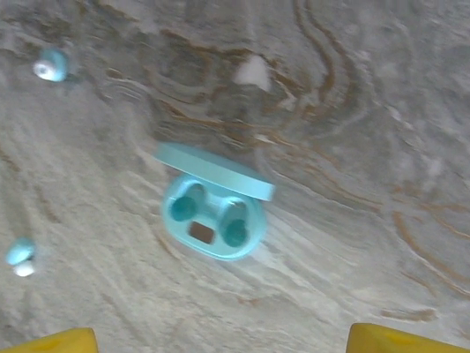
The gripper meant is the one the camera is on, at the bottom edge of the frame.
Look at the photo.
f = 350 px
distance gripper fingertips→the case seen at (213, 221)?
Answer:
The gap is 9 centimeters.
